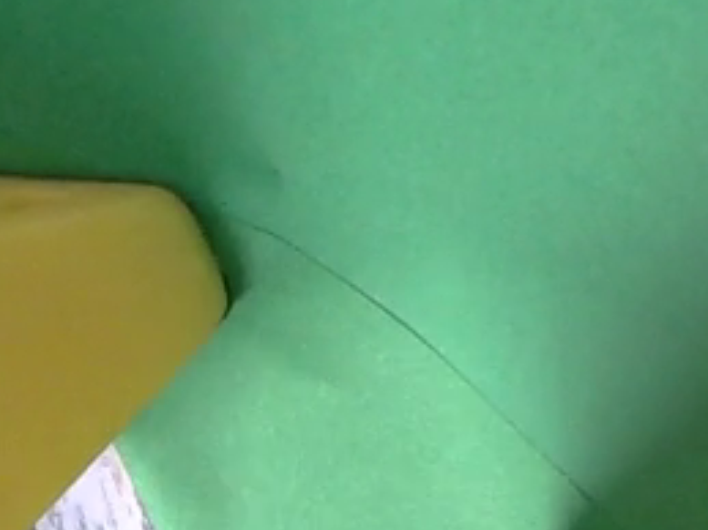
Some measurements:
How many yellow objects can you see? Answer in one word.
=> One
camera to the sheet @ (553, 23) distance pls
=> 7 cm
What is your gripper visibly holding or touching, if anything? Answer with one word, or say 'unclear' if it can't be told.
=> Unclear
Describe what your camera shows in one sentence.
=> A yellow object with a rounded corner is at the left in front of a green surface with a thin dark line across it, and a bit of white material with faint markings shows at the bottom left.
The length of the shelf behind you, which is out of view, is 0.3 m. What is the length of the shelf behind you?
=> The shelf behind you is 0.3 m long.
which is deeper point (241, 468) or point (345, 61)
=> point (241, 468)
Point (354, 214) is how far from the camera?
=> 9 cm
